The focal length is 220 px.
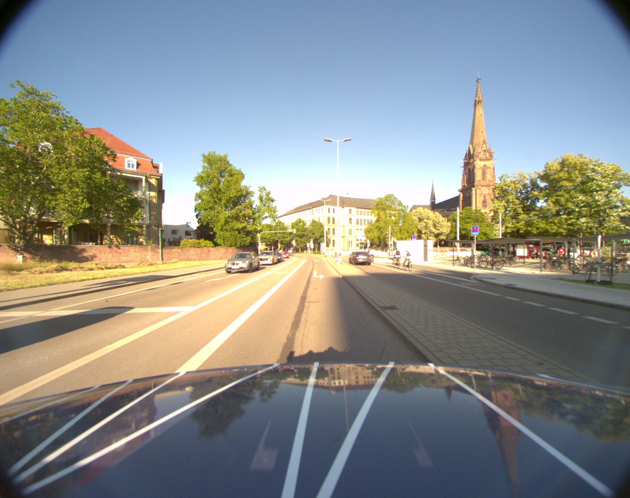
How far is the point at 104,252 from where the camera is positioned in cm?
2759

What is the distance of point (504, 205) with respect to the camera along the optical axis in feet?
170

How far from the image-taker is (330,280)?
1188 centimetres

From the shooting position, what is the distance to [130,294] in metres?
9.66

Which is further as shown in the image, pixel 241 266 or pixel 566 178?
pixel 566 178

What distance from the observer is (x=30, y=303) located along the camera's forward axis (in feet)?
25.6

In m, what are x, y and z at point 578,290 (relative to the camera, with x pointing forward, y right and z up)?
(8.79, 10.54, -1.67)

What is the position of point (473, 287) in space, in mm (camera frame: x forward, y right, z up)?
(9690, 6947, -1691)

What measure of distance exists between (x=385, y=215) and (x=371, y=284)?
232 ft

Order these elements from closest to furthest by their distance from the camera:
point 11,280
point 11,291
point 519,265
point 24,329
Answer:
point 24,329 → point 11,291 → point 11,280 → point 519,265

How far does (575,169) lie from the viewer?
4261 centimetres

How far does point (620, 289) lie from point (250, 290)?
16276mm

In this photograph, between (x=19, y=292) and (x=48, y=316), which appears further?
(x=19, y=292)

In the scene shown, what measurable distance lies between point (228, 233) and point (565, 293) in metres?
42.9

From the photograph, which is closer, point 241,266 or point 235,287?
point 235,287

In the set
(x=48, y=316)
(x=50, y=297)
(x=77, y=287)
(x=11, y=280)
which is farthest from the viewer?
(x=11, y=280)

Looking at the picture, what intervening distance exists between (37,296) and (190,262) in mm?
19448

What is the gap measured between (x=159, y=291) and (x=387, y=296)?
9.90 m

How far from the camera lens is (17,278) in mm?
12927

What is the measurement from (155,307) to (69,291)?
6.22 metres

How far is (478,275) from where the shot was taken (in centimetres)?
1388

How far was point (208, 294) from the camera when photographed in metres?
9.29

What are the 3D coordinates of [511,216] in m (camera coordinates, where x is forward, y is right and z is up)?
(52.98, 47.09, 7.81)
